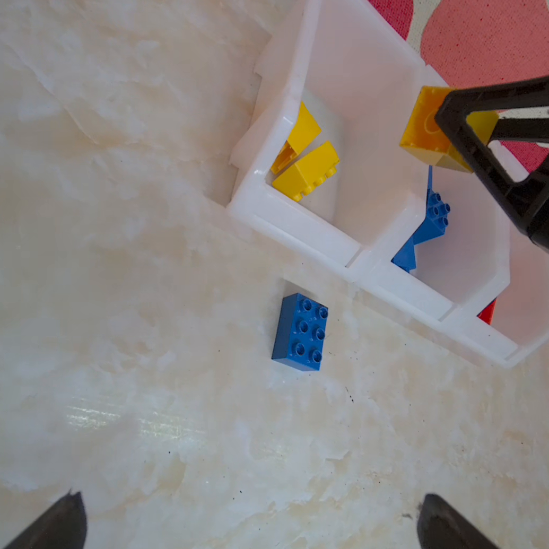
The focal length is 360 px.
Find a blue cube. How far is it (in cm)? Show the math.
Location: (302, 313)
Endpoints: (295, 367), (308, 297)
Apparent size = √((308 - 295)² + (367 - 297)²) = 71 px
Real size ≈ 5.1 cm
Depth = focal length × real size / apparent size = 360 × 5.1 / 71 = 25.9 cm
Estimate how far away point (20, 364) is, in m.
0.19
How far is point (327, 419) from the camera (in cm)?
28.7
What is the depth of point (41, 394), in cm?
19.0
